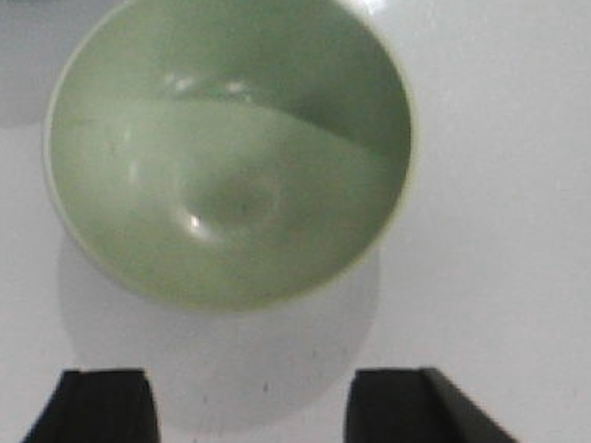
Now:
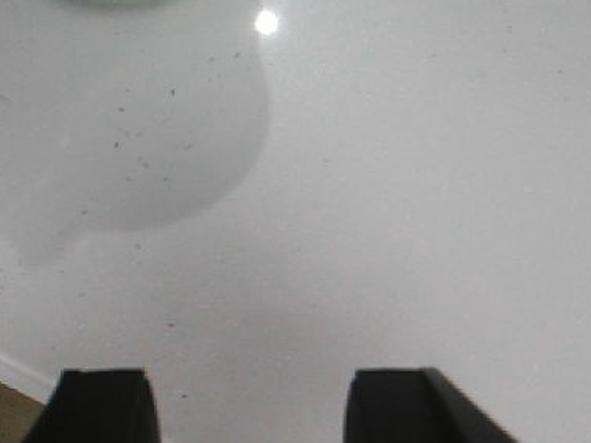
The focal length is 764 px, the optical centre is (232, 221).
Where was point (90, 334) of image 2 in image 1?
out of view
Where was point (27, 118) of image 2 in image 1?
hidden
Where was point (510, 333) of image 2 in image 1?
out of view
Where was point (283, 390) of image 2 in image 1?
out of view
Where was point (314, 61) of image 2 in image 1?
hidden
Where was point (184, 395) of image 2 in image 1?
out of view
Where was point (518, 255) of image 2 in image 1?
out of view
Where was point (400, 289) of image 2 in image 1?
out of view
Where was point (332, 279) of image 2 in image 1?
out of view
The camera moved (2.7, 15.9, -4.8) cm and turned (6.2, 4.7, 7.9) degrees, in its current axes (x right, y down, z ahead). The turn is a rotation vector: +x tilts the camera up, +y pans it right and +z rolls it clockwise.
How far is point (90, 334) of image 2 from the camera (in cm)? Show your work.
In image 1: out of view, so can't triangulate
Estimated depth ≈ 31.0 cm
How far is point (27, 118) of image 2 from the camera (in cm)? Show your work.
In image 1: hidden, so can't triangulate
Estimated depth ≈ 34.3 cm
